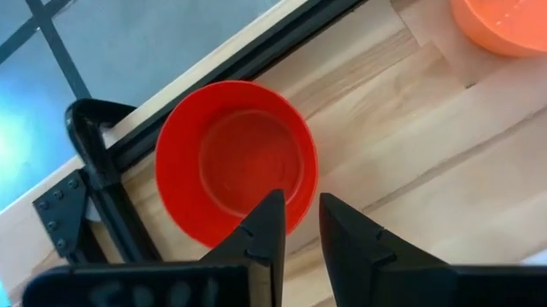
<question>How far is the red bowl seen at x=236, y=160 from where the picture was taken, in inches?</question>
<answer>About 9.6 in</answer>
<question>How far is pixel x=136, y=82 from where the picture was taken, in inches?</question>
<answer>About 49.2 in</answer>
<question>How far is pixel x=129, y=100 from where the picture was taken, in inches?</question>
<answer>About 49.6 in</answer>
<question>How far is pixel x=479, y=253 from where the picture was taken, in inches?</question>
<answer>About 8.0 in</answer>
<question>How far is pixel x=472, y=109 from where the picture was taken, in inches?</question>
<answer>About 8.0 in</answer>
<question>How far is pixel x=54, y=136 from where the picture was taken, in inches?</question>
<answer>About 53.9 in</answer>
